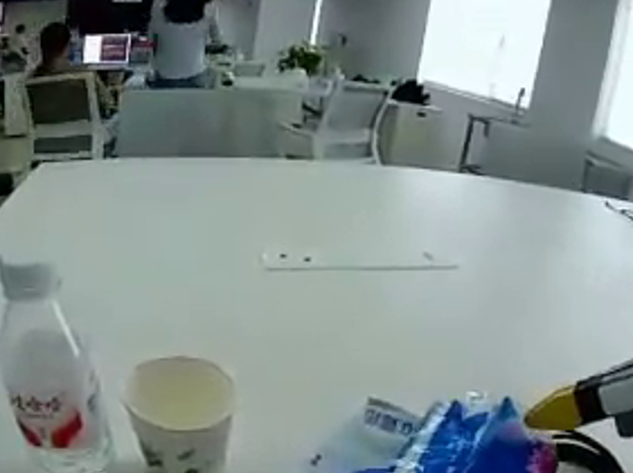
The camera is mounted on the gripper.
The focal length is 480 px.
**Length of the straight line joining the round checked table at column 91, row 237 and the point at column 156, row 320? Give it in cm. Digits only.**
Not in the image

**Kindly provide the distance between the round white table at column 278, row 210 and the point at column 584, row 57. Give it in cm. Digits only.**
284.8

